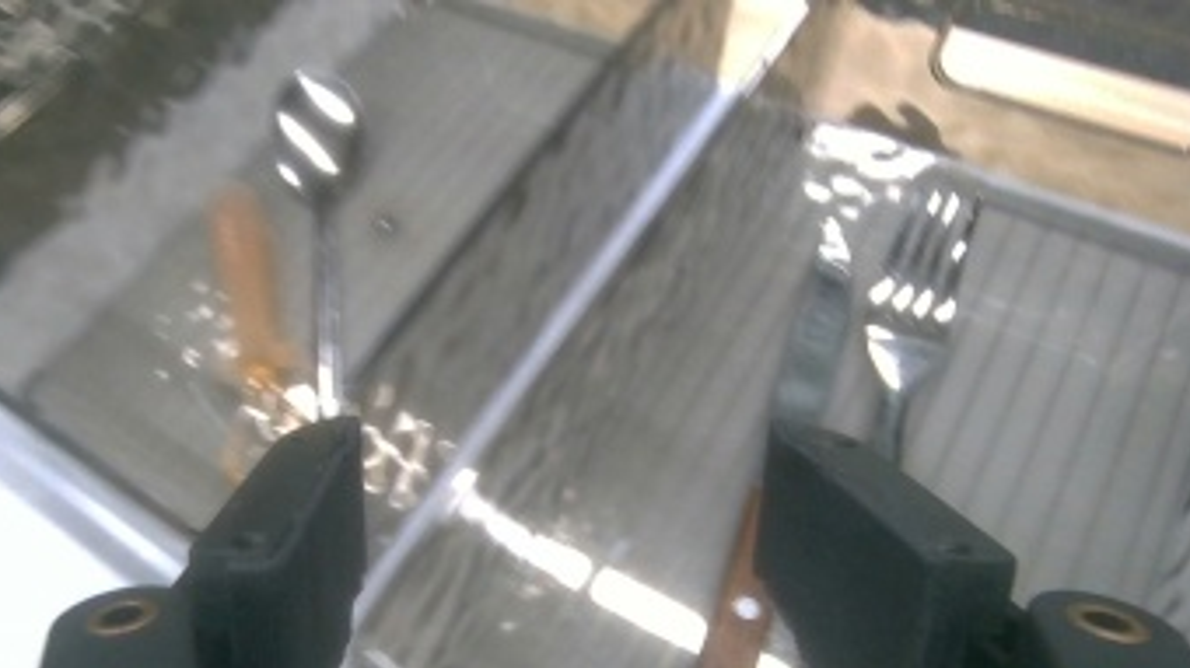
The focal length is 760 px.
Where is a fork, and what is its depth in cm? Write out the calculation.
Location: (911, 295)
Endpoints: (867, 314), (946, 331)
Apparent size = √((946 − 867)² + (331 − 314)²) = 81 px
True size ≈ 2.5 cm
Depth = focal length × true size ÷ apparent size = 760 × 2.5 ÷ 81 = 23.5 cm
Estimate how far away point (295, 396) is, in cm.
25.6
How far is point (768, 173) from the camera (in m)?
0.262
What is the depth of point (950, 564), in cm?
6.6
